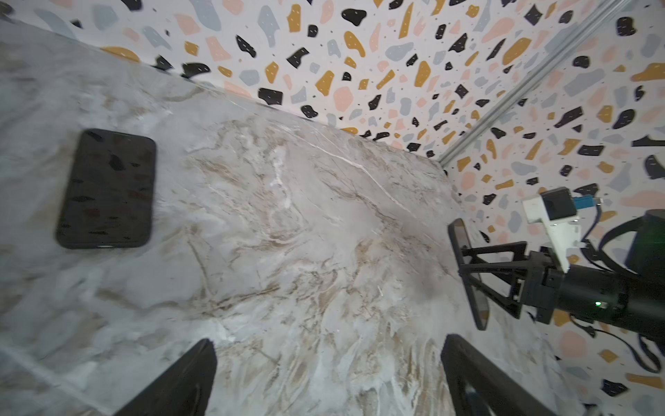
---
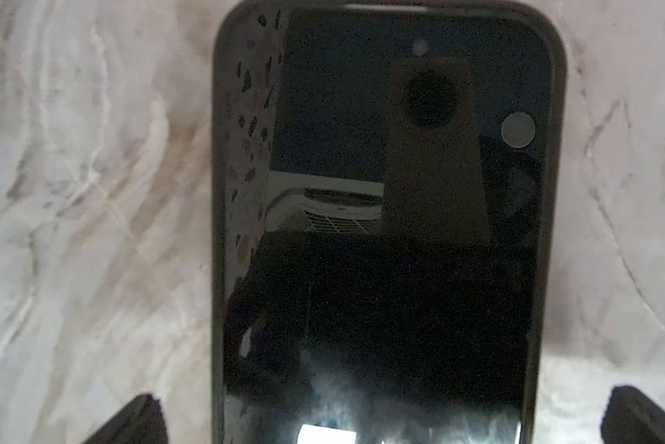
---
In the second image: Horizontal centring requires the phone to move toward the left.
